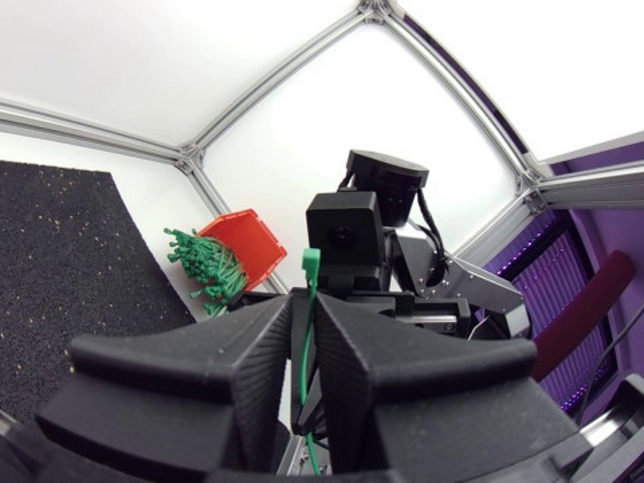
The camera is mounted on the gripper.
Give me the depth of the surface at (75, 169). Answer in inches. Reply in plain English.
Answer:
The z-distance from the camera to the surface at (75, 169) is 15.1 inches.
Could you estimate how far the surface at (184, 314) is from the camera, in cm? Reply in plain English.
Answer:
The surface at (184, 314) appears at a camera distance of 44.9 centimetres.
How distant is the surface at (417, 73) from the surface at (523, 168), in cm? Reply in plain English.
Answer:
In the real scene, the surface at (523, 168) and the surface at (417, 73) are separated by 40.2 centimetres, point to point.
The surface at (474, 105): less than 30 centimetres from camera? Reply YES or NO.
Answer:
NO
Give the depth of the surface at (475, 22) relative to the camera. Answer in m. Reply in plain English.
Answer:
The distance from the camera to the surface at (475, 22) is 0.469 metres.
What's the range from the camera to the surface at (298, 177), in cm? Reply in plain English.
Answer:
The z-distance from the camera to the surface at (298, 177) is 81.7 centimetres.
